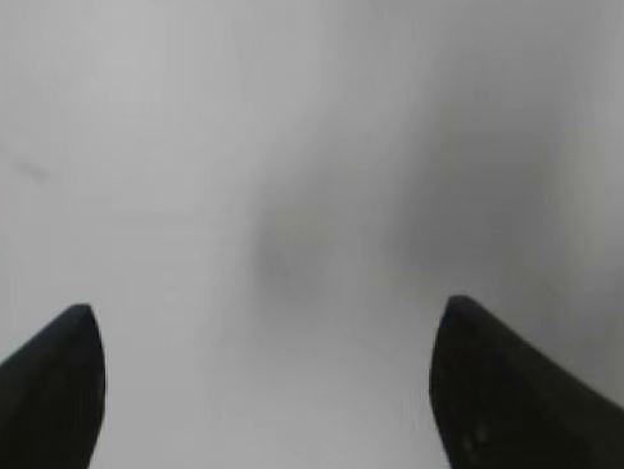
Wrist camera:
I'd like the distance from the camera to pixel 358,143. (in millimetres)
204 millimetres
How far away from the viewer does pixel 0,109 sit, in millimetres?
195 millimetres
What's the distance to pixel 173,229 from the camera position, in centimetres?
21.1 centimetres
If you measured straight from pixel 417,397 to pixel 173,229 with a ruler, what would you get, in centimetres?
11.0 centimetres
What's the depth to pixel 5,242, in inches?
8.3 inches
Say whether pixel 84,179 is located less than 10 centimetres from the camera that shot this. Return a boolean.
false
